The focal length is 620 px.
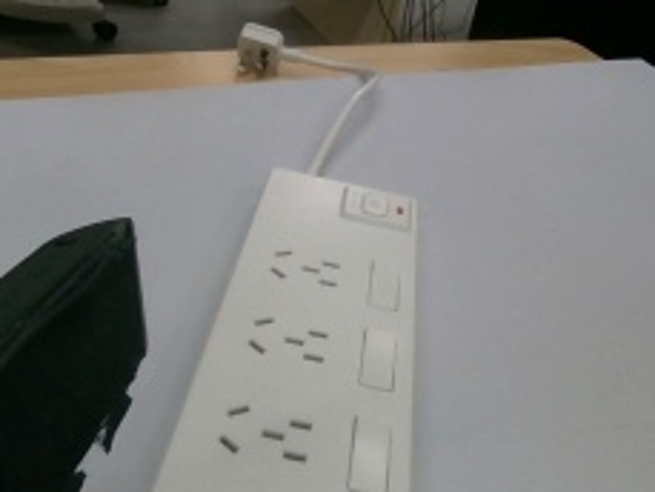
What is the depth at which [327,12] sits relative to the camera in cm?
201.9

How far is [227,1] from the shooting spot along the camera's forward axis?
2.185 meters

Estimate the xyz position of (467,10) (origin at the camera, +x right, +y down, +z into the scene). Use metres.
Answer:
(0.452, -0.760, 1.931)

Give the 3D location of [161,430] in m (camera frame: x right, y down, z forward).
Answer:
(-0.063, 0.070, 0.244)

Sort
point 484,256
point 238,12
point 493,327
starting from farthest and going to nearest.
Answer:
point 238,12 → point 484,256 → point 493,327

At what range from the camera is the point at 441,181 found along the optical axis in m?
0.413

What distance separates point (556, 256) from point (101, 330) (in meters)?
0.337

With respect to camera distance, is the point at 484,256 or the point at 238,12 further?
the point at 238,12

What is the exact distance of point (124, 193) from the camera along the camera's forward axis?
0.346 metres

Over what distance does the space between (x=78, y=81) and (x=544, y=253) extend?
352 millimetres

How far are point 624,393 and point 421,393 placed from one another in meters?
0.105

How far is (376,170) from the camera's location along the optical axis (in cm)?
40.8

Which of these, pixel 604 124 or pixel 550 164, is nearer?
pixel 550 164

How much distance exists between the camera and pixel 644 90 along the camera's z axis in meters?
0.615

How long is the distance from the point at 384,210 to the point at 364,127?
5.35 inches

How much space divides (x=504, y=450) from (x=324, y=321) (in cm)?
9.3

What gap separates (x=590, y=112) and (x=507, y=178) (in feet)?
0.580

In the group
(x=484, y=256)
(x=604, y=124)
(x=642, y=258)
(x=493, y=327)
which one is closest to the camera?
(x=493, y=327)

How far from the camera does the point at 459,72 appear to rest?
1.831ft

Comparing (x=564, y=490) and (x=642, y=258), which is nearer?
(x=564, y=490)

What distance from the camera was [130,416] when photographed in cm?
24.6

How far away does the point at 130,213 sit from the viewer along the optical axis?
13.17 inches

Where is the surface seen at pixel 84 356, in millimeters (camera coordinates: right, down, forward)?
(-29, 13, 77)
